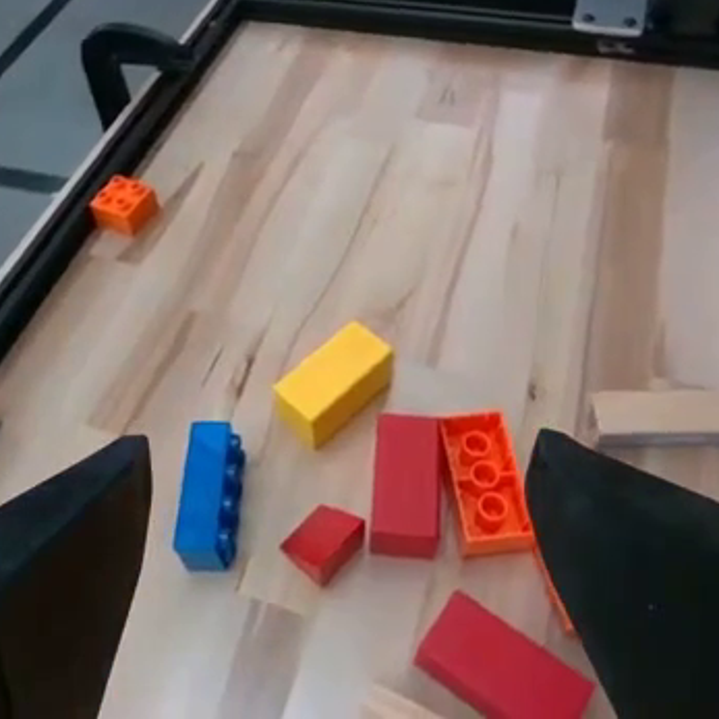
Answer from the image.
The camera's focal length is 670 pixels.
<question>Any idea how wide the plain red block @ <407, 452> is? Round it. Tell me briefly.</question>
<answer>Approximately 3 cm.</answer>
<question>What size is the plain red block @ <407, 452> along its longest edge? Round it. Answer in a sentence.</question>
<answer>That's around 6 cm.</answer>
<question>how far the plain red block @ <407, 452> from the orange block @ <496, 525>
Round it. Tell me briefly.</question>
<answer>Somewhere around 5 cm.</answer>
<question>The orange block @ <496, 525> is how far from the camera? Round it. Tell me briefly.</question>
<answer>Somewhere near 30 cm.</answer>
